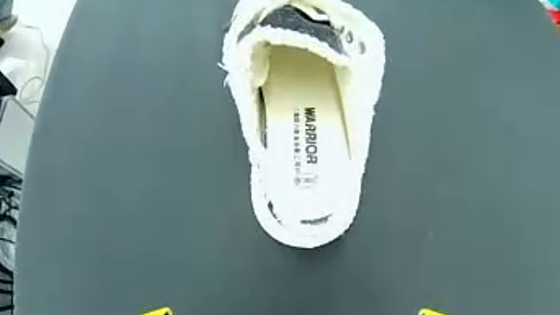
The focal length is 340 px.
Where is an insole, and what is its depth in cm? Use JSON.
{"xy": [306, 160], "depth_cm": 24.9}
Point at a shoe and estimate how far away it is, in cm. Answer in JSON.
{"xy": [320, 82], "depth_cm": 26.1}
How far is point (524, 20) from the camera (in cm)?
38.3
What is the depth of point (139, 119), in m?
0.286
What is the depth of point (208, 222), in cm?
25.9
